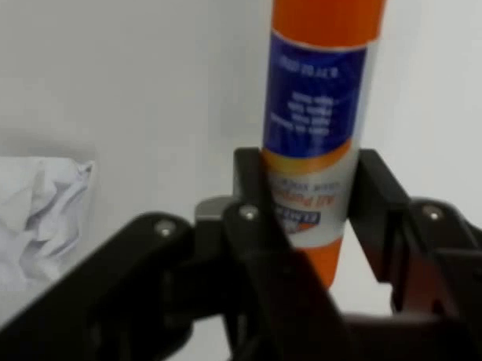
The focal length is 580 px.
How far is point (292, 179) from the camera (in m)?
0.153
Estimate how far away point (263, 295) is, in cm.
9.2
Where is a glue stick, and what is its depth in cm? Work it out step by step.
Location: (318, 109)
Edge pixels: (265, 103), (363, 121)
Size in the image = √((363 − 265)² + (121 − 103)²) = 100 px
Real size ≈ 2.5 cm
Depth = focal length × real size / size in the image = 580 × 2.5 / 100 = 14.5 cm
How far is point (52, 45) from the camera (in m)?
0.226
